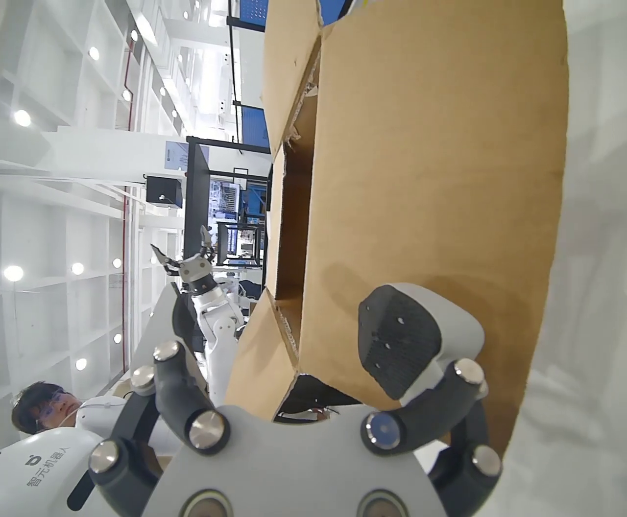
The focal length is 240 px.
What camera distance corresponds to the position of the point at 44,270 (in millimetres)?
3604

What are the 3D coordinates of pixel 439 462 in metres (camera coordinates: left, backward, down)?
(-0.044, -0.073, 0.065)

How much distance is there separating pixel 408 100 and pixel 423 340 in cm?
13.4

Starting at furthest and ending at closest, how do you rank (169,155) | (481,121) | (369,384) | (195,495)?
(169,155) → (369,384) → (481,121) → (195,495)

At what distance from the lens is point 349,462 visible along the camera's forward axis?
2.26 inches

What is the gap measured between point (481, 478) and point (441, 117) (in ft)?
0.501

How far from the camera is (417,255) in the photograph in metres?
0.136

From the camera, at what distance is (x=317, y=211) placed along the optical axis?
178 mm

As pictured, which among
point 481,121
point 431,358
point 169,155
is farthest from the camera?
point 169,155

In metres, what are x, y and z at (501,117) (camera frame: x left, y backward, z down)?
(-0.095, -0.105, -0.069)

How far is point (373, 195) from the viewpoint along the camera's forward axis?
15.0 cm

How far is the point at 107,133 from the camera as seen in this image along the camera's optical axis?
10.233 ft

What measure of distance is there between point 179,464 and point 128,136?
4323 mm

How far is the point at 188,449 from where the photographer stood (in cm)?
5.8

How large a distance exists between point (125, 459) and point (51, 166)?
4.771 m

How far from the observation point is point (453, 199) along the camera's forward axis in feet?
0.401

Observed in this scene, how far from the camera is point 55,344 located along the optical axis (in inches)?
147.65

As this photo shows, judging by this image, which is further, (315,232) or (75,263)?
(75,263)

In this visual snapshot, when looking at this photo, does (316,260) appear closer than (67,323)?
Yes

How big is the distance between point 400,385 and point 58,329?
574.5cm

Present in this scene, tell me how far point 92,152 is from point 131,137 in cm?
57.2

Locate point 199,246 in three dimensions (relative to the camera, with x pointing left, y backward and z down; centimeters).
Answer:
(45.9, -103.0, -5.2)

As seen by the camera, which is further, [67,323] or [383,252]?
[67,323]
